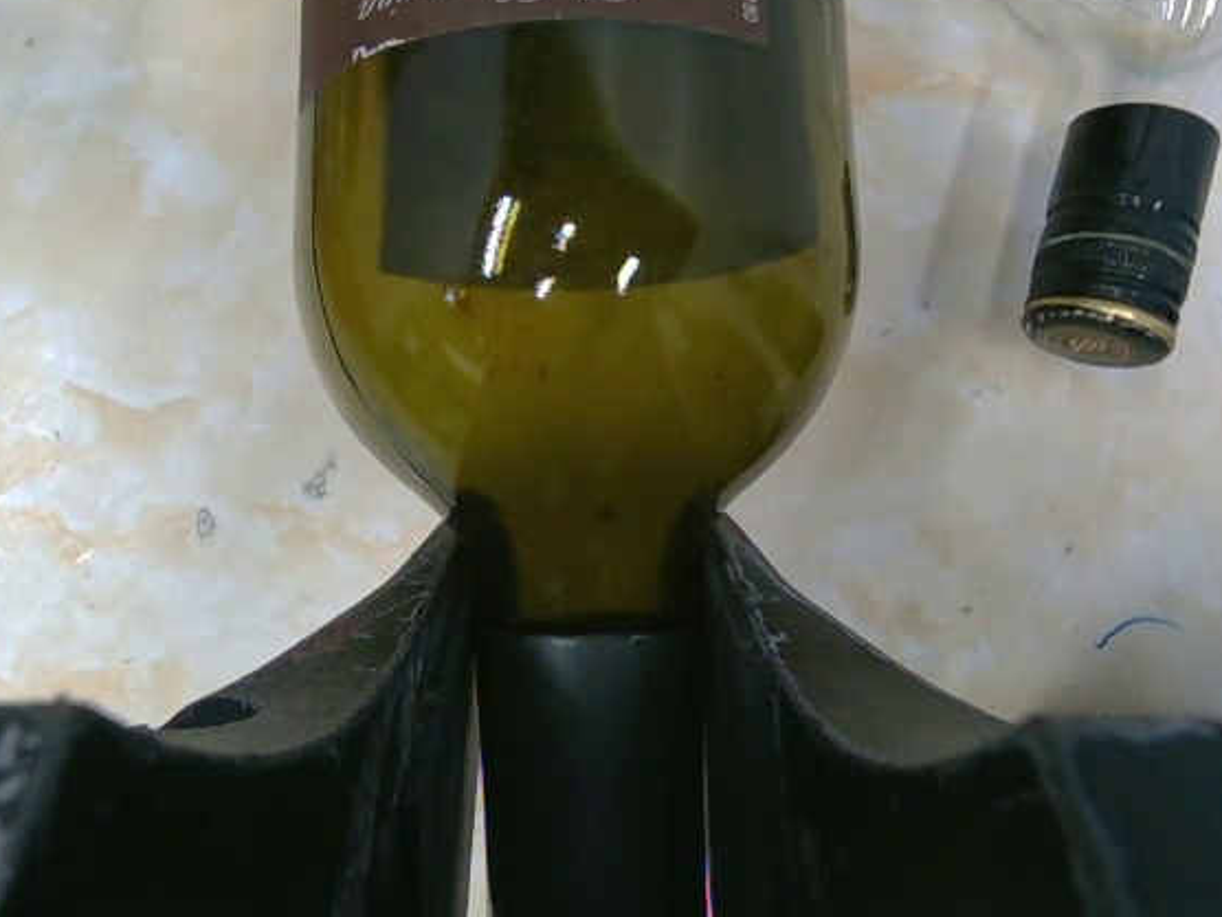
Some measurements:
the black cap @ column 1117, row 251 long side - 5.2 centimetres
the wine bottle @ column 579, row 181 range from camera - 9.9 centimetres
